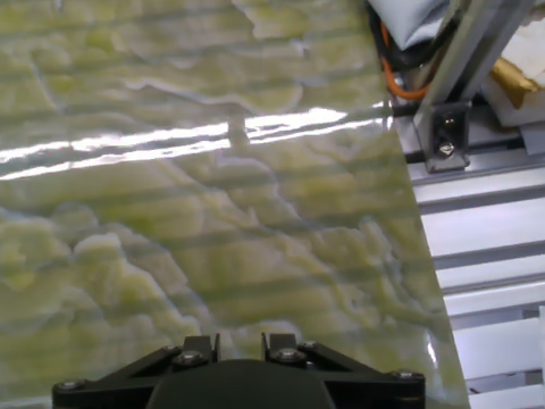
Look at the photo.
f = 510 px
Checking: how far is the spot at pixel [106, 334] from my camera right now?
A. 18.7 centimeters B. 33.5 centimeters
B. 33.5 centimeters
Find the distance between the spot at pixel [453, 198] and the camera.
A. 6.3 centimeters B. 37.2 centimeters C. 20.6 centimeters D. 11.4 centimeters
B. 37.2 centimeters
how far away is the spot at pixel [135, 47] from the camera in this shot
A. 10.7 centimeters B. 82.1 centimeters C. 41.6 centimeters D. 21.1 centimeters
C. 41.6 centimeters
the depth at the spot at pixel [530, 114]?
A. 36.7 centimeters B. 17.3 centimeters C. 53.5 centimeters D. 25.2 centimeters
A. 36.7 centimeters
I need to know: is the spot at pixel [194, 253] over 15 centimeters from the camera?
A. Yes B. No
A. Yes
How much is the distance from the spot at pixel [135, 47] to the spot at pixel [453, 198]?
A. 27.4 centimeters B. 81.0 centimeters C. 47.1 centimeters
A. 27.4 centimeters
